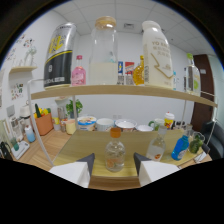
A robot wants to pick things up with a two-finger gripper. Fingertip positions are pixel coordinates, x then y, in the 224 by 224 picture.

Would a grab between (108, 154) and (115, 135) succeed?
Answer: Yes

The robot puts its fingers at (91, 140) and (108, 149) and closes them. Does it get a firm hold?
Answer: No

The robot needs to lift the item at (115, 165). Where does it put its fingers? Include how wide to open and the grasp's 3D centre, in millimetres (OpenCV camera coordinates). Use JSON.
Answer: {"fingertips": [[108, 138], [126, 146]], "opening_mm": 41, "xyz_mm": [8, 55, 157]}

